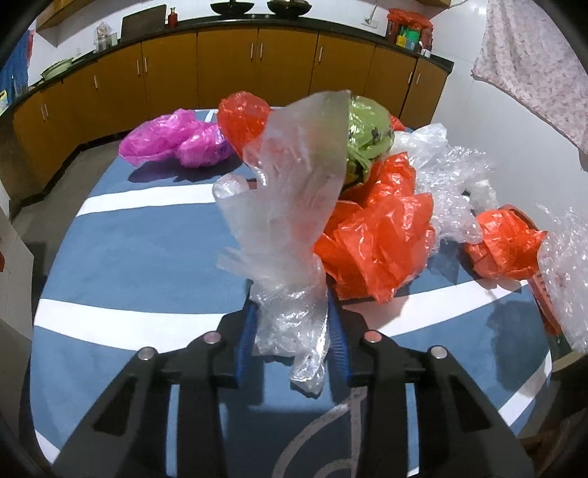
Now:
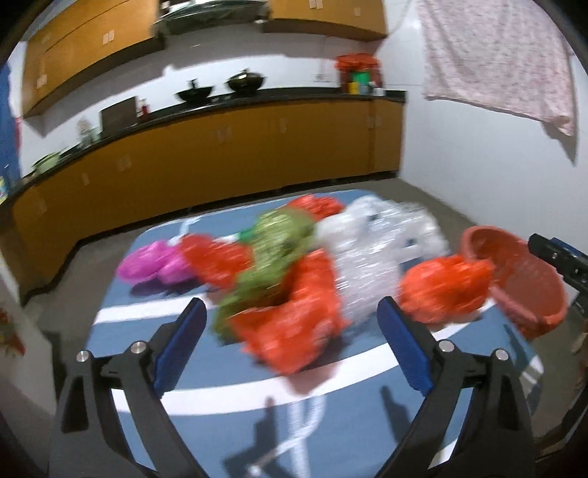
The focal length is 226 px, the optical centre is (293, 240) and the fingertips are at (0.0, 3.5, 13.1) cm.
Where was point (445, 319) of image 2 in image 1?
[499, 278]
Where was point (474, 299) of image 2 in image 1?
[526, 268]
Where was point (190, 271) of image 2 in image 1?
[214, 153]
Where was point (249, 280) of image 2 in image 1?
[345, 150]
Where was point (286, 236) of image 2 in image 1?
[373, 124]
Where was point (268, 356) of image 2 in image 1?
[363, 265]
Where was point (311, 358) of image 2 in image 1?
[410, 279]
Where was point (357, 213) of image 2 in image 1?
[433, 135]
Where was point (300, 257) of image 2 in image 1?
[383, 155]
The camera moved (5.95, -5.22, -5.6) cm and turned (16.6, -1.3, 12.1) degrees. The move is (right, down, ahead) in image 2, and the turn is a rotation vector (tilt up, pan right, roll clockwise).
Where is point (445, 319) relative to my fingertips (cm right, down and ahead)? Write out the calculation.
Same point in image 1: (499, 278)
Lens distortion: too large to triangulate
Depth by eye ≈ 20.0 cm
Right of the camera ≈ 17.1 cm
Down from the camera ≈ 8.9 cm
From the fingertips = (right, down, depth) - fingertips = (17.1, 8.9, 20.0) - (0.0, 3.5, 13.1) = (17.1, 5.4, 6.9) cm
Is that point where the fingertips would close? no
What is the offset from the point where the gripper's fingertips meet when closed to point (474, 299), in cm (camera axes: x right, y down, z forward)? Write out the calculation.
Same point in image 1: (526, 268)
Lens distortion: too large to triangulate
Depth by eye ≈ 18.6 cm
Right of the camera ≈ 20.5 cm
Down from the camera ≈ 6.7 cm
From the fingertips = (right, down, depth) - fingertips = (20.5, 6.7, 18.6) - (0.0, 3.5, 13.1) = (20.5, 3.2, 5.5) cm
Is that point where the fingertips would close? no
